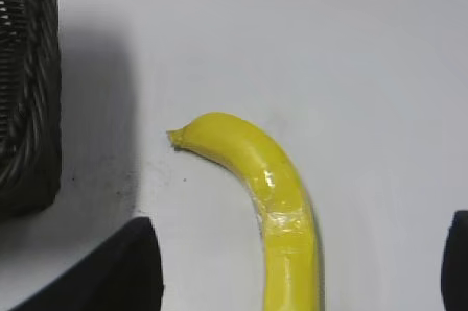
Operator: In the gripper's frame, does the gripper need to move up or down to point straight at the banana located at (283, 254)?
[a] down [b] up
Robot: a
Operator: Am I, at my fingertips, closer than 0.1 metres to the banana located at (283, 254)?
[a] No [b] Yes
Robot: a
